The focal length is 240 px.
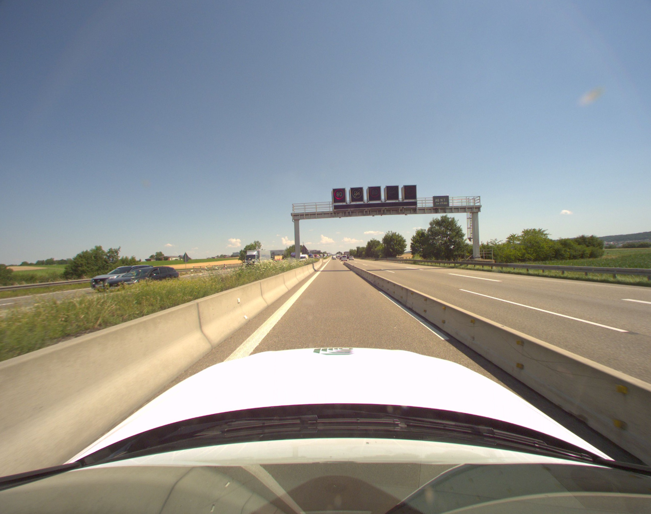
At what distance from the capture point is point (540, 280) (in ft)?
44.2

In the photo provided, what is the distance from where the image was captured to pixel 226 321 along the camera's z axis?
492 centimetres

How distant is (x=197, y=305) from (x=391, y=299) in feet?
21.2

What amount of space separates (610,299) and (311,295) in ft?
33.0

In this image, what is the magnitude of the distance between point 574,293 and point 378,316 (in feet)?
28.4

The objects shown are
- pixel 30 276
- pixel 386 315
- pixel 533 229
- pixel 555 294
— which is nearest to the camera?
pixel 386 315

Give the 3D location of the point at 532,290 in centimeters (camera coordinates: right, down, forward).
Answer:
(854, 143, 1029)

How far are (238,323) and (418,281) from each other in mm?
11863

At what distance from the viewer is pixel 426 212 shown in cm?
2671

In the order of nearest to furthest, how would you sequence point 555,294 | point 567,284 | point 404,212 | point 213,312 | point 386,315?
point 213,312 → point 386,315 → point 555,294 → point 567,284 → point 404,212

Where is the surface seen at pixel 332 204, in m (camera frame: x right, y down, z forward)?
(0.23, -5.59, 26.91)

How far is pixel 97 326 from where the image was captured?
11.8 feet

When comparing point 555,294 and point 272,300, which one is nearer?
point 272,300

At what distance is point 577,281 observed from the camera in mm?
12999

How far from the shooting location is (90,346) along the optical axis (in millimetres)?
2263

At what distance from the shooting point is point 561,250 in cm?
5958

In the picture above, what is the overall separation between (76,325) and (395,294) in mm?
7996

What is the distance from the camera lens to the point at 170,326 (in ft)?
11.1

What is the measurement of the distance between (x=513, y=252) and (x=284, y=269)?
6377 centimetres

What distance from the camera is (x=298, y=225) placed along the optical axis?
27.0 m

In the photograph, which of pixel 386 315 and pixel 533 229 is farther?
pixel 533 229

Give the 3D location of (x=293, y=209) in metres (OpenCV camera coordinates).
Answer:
(-4.07, -5.06, 26.83)

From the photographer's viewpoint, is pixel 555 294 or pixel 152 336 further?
pixel 555 294
